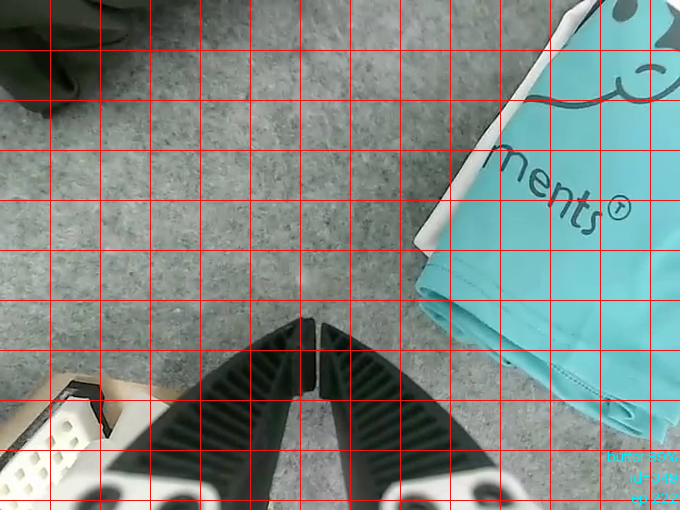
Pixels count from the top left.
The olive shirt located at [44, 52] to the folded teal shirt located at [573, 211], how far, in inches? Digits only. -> 9.3
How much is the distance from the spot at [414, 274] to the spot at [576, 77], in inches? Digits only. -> 4.8
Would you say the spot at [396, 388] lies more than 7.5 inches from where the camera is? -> No.
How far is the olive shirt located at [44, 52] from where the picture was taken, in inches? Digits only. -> 7.8
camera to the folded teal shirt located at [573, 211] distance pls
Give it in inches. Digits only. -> 8.6
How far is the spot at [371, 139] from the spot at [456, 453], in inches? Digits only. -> 7.2
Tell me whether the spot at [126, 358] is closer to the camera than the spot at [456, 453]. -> No.
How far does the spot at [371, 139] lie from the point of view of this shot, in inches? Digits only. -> 9.6
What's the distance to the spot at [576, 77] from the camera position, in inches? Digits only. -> 8.3
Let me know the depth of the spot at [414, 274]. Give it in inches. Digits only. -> 10.3
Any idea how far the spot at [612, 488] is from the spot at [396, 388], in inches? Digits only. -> 11.9
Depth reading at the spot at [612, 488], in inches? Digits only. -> 12.7
